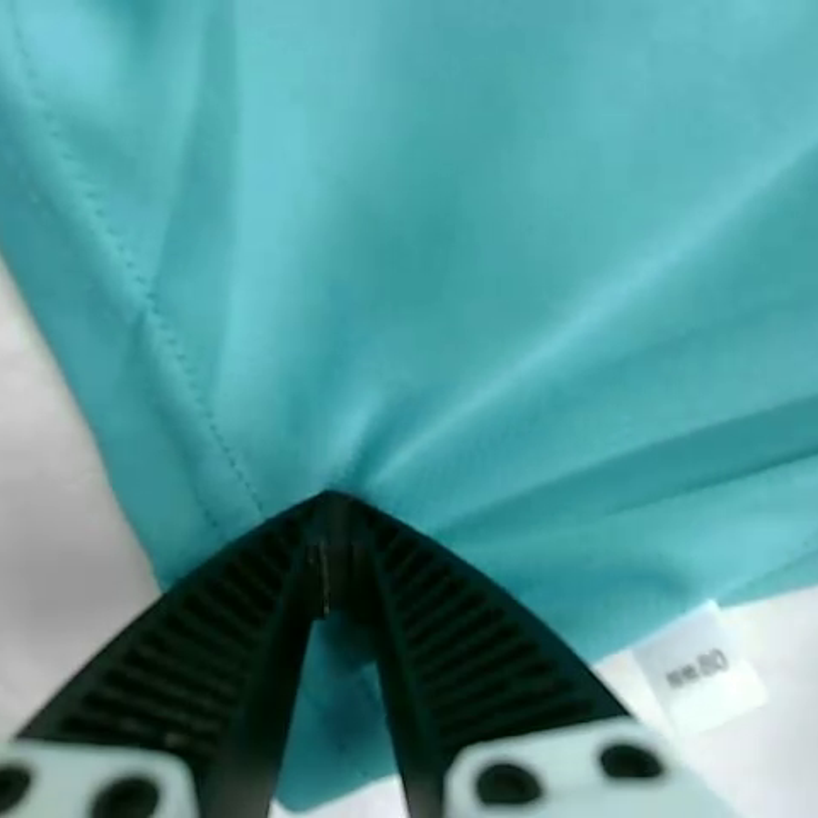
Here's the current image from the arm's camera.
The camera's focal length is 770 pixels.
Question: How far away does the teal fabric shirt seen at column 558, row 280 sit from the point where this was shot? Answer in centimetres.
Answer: Depth: 11.0 cm.

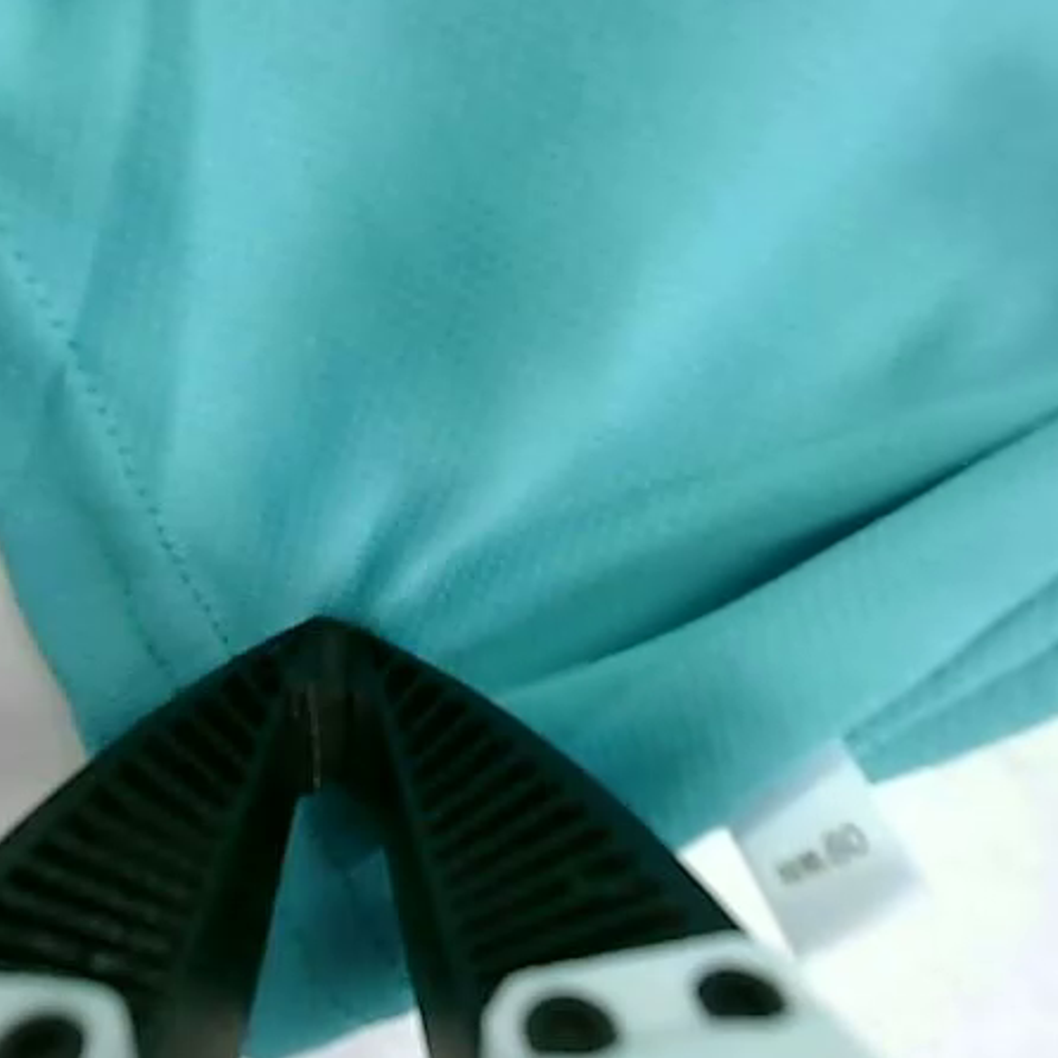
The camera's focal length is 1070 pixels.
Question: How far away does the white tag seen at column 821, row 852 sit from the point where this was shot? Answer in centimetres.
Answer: Depth: 12.8 cm.

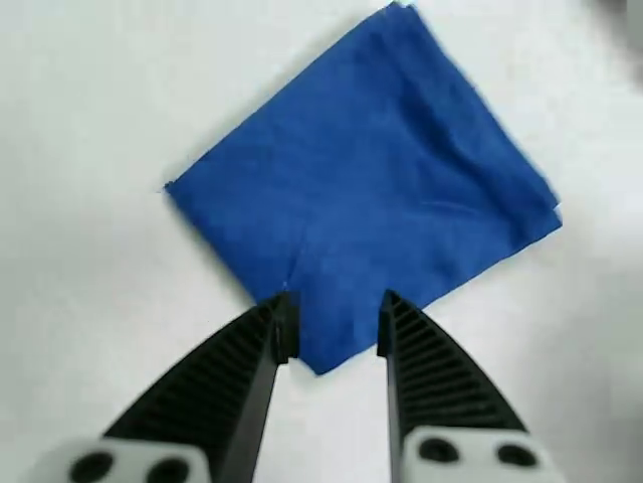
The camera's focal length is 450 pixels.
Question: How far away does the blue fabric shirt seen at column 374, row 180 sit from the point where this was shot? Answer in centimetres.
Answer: Depth: 26.6 cm.

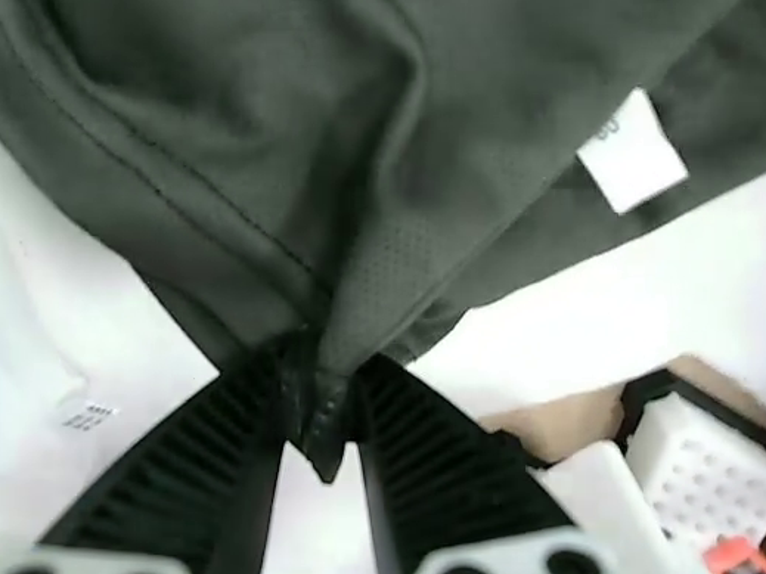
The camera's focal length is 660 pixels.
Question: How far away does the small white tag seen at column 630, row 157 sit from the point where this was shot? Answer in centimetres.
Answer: Depth: 16.4 cm.

